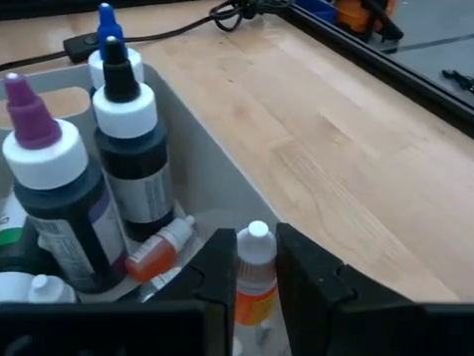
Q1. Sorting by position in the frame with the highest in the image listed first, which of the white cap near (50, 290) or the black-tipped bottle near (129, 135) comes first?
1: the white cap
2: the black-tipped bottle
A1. 2

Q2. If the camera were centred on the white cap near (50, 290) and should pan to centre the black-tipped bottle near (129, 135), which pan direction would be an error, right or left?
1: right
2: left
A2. 2

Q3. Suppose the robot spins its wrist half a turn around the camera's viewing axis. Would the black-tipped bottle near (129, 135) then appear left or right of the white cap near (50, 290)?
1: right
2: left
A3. 2

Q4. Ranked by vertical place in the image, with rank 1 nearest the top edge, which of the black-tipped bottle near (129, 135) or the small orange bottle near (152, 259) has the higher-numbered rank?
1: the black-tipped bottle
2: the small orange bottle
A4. 2

